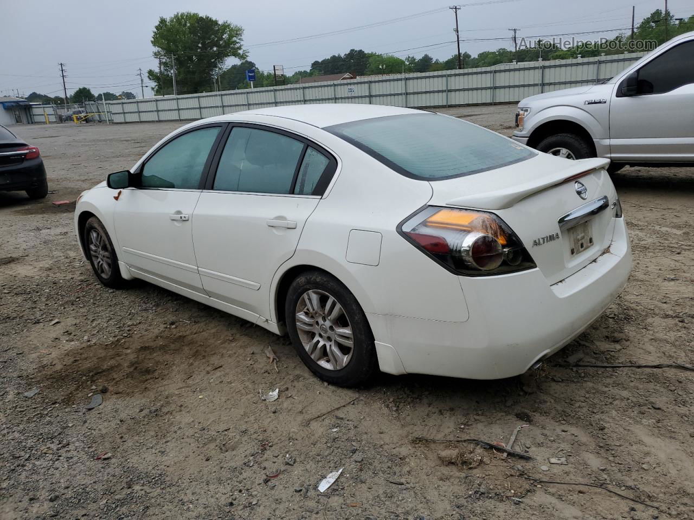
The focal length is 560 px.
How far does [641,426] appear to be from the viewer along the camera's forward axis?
2.69m

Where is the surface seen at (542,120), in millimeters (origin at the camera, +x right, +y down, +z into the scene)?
(2662, -1901, 7668)

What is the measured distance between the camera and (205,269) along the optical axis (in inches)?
151

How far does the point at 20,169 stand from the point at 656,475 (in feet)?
34.3

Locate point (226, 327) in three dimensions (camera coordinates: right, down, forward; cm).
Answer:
(-91, 51, 425)

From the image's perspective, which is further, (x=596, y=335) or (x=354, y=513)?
(x=596, y=335)

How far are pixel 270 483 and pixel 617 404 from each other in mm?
1776

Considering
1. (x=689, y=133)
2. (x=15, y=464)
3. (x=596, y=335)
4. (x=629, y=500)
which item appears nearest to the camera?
(x=629, y=500)

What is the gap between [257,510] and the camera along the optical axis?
2.36 m

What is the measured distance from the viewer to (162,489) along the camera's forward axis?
99.5 inches

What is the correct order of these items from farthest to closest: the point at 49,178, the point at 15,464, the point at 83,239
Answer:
the point at 49,178, the point at 83,239, the point at 15,464

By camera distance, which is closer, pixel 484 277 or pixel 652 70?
pixel 484 277

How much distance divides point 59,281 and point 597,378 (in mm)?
4886

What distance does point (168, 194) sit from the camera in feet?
13.6

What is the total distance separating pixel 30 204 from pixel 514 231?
33.0ft

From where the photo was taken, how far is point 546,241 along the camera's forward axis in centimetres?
267

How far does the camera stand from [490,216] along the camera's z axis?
2545 mm

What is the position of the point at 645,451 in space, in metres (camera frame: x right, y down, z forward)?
(1.33, 0.85, 2.51)

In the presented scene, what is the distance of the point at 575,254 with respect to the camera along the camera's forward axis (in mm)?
2881

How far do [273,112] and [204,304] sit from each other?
1687 millimetres

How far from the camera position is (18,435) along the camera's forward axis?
9.91 feet

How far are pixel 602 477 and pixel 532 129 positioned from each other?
6.29 meters
